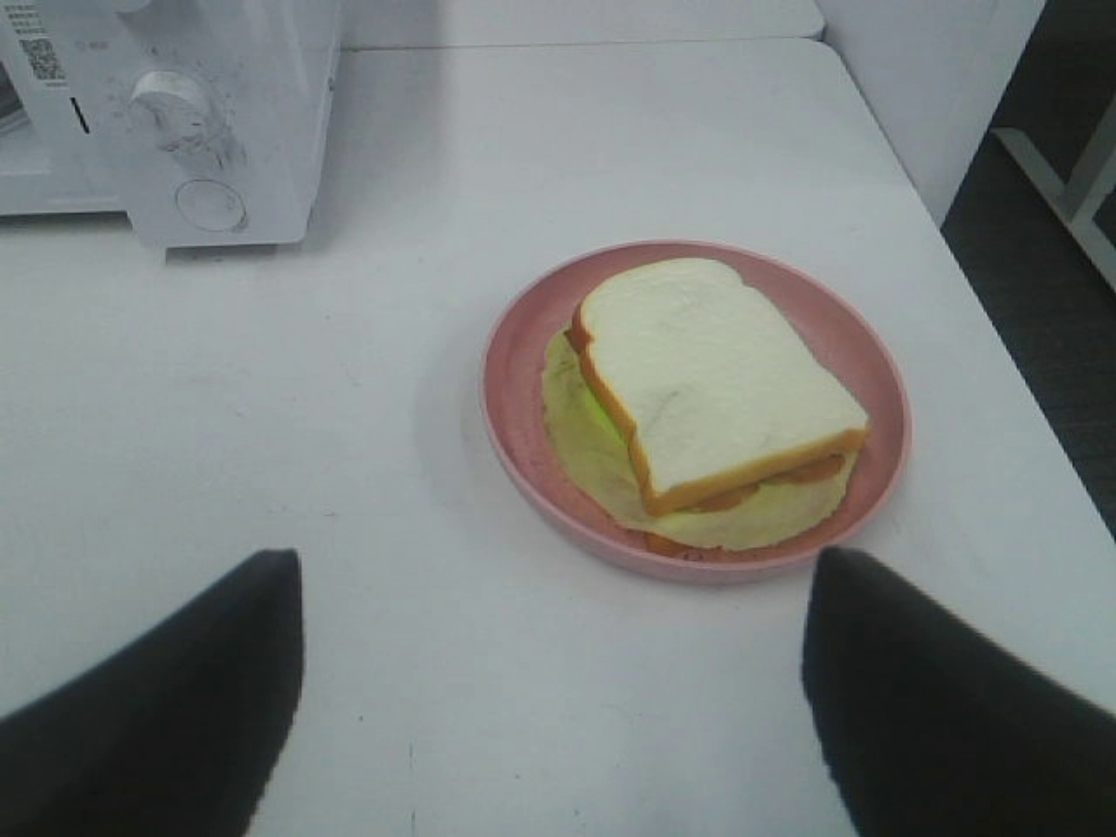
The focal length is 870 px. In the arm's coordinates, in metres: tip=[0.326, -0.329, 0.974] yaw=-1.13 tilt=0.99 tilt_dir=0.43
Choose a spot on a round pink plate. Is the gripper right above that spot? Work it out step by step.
Round pink plate: pixel (508, 391)
Where the gripper would land: below the picture
Error right in the picture ~ -0.015 m
Error up in the picture ~ 0.216 m
Picture right, in the arm's axes = (cos(yaw), sin(yaw)) = (cos(-1.13), sin(-1.13)) = (0.427, -0.904)
Picture up, in the arm's axes = (-sin(yaw), cos(yaw)) = (0.904, 0.427)
Move = error right * picture right + error up * picture up = -0.015 * (0.427, -0.904) + 0.216 * (0.904, 0.427) = (0.189, 0.106) m
New position = tip + move = (0.326, -0.329) + (0.189, 0.106) = (0.515, -0.223) m
Distance to move = sqrt(0.189**2 + 0.106**2) = 0.217 m
Lined up (within 0.02 m)? 0.217 >= 0.02, so no
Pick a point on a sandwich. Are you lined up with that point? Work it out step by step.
Sandwich: pixel (717, 377)
Where the gripper would land: below the picture
Error right in the picture ~ 0.084 m
Error up in the picture ~ 0.197 m
Picture right, in the arm's axes = (cos(yaw), sin(yaw)) = (cos(-1.13), sin(-1.13)) = (0.427, -0.904)
Picture up, in the arm's axes = (-sin(yaw), cos(yaw)) = (0.904, 0.427)
Move = error right * picture right + error up * picture up = 0.084 * (0.427, -0.904) + 0.197 * (0.904, 0.427) = (0.214, 0.008) m
New position = tip + move = (0.326, -0.329) + (0.214, 0.008) = (0.540, -0.321) m
Distance to move = sqrt(0.214**2 + 0.008**2) = 0.214 m
Lined up (within 0.02 m)? 0.214 >= 0.02, so no
